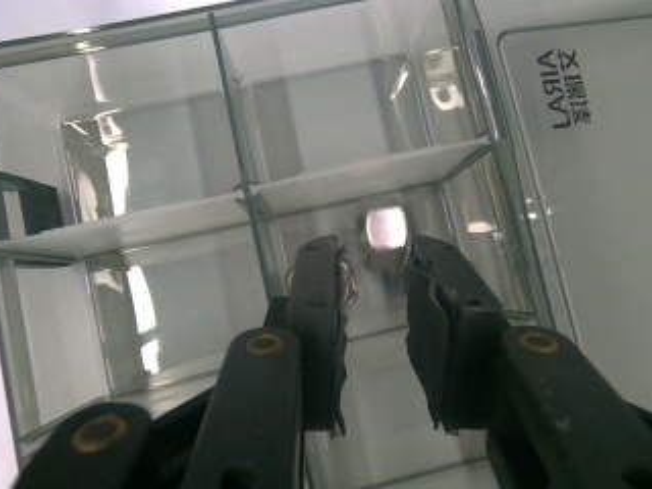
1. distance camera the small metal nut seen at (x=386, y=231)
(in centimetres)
Approx. 13.0 centimetres
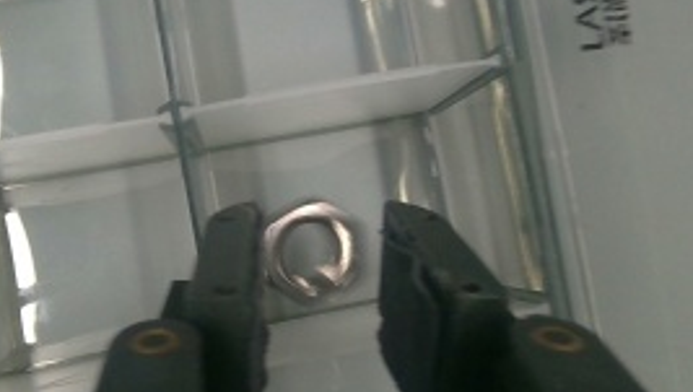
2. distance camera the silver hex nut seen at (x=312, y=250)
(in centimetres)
Approx. 14.7 centimetres
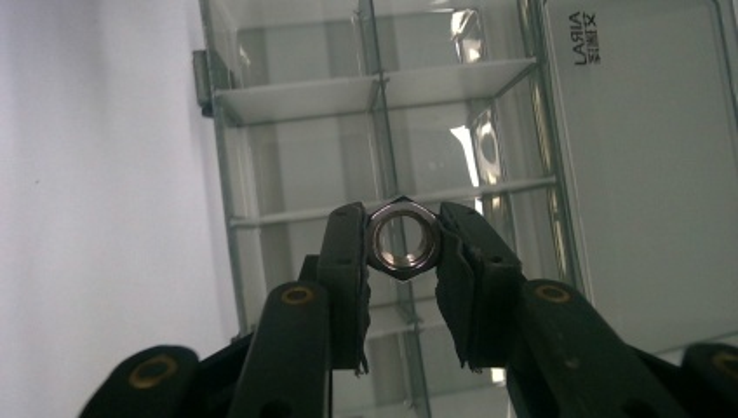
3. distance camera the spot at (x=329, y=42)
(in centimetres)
Approx. 18.5 centimetres
